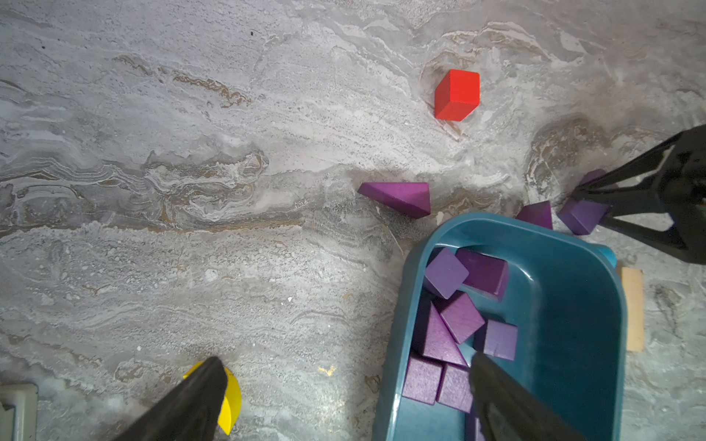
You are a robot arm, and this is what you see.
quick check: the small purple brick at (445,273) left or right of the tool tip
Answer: right
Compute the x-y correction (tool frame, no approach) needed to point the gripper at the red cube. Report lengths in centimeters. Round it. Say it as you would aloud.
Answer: right ten centimetres / up eight centimetres
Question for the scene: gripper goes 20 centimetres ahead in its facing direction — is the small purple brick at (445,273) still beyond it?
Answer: no
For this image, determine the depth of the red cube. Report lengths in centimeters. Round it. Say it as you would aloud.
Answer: twenty-two centimetres
